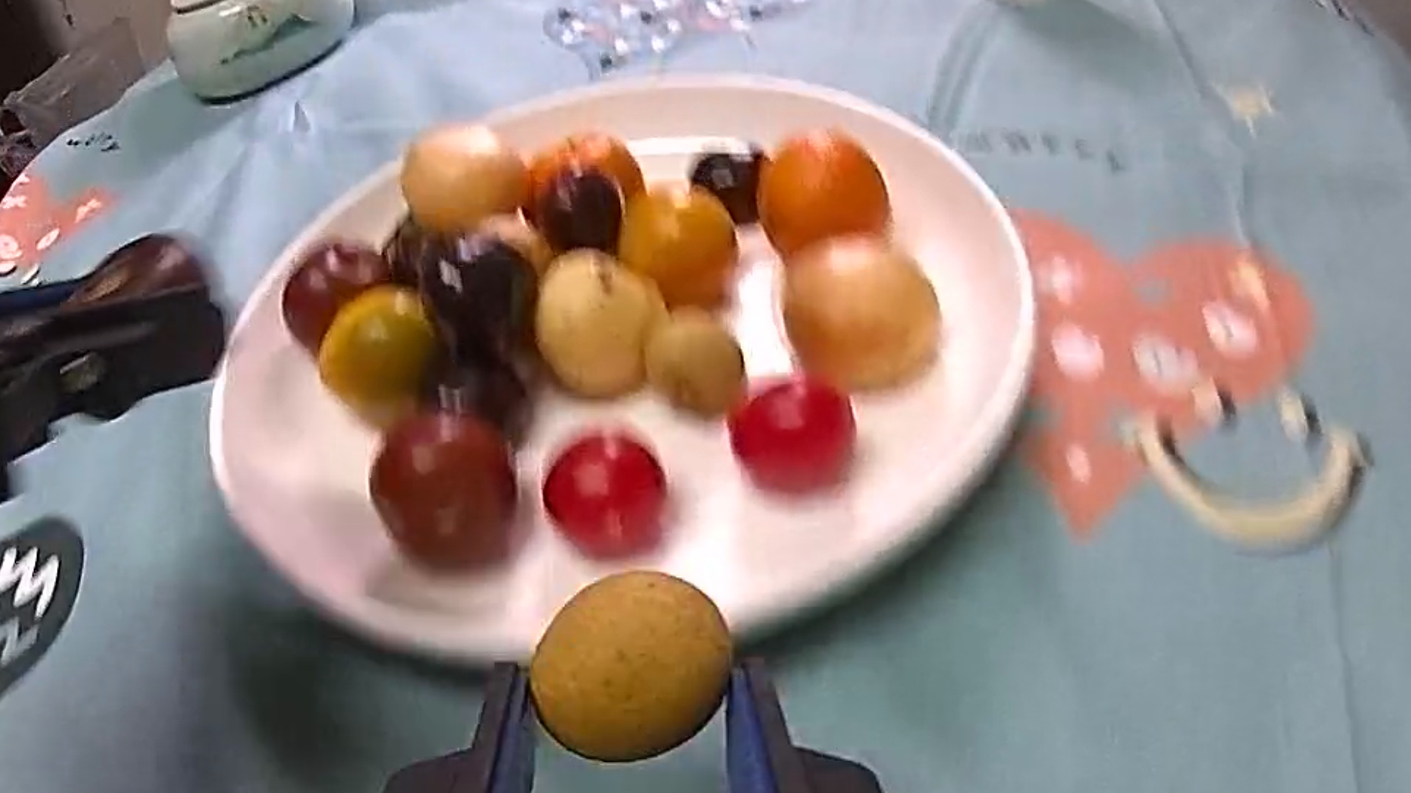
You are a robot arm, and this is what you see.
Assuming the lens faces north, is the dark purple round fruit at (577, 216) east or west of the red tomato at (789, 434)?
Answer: west
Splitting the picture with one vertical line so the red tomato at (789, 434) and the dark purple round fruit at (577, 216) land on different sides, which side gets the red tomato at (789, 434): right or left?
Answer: right
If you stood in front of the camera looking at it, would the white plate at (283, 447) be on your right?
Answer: yes
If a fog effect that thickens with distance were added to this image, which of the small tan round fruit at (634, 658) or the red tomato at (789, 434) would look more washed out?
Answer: the red tomato
